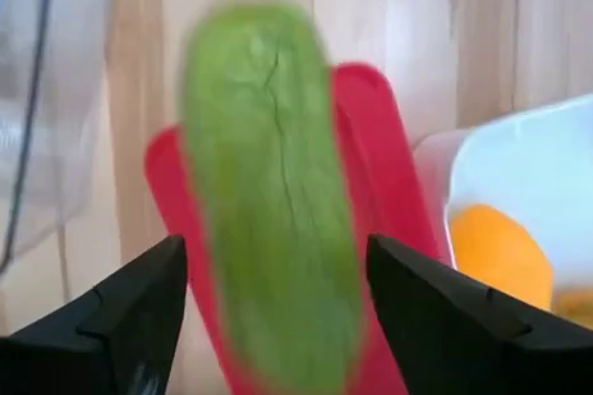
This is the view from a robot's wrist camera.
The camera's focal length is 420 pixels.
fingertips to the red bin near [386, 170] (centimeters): 11.8
